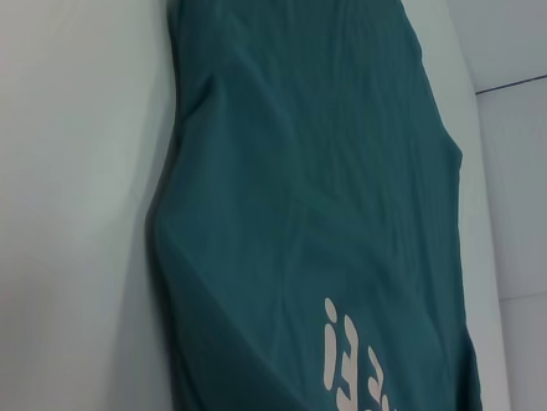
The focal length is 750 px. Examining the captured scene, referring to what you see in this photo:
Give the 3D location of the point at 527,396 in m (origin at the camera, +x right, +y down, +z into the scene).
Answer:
(0.326, 0.245, 1.003)

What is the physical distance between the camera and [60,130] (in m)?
0.21

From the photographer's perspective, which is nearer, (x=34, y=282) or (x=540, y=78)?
(x=34, y=282)

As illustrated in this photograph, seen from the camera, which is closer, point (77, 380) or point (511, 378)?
point (77, 380)

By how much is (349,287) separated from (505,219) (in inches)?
31.17

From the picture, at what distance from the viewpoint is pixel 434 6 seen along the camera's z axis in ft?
3.31

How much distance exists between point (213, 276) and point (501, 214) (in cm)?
96.9

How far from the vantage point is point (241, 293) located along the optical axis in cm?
29.3

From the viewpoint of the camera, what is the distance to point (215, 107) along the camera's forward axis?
11.39 inches

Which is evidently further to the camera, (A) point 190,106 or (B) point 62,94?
(A) point 190,106

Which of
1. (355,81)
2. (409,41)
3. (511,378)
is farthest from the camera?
(511,378)

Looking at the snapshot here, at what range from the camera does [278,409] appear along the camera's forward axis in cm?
26.3

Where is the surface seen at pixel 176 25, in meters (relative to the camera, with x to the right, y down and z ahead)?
(-0.038, -0.070, 0.292)

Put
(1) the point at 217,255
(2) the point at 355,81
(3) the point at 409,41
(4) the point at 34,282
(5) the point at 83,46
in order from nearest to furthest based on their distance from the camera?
(4) the point at 34,282 < (5) the point at 83,46 < (1) the point at 217,255 < (2) the point at 355,81 < (3) the point at 409,41

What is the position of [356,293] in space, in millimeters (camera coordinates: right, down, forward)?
(48, 51, 440)

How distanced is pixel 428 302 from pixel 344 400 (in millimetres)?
238

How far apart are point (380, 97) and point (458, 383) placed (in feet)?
0.83

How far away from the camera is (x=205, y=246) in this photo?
0.27m

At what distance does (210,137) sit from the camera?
0.28 meters

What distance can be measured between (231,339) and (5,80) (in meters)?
0.11

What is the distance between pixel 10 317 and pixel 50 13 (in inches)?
3.56

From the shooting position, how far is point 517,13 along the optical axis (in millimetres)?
1159

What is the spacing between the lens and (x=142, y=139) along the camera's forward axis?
0.829 ft
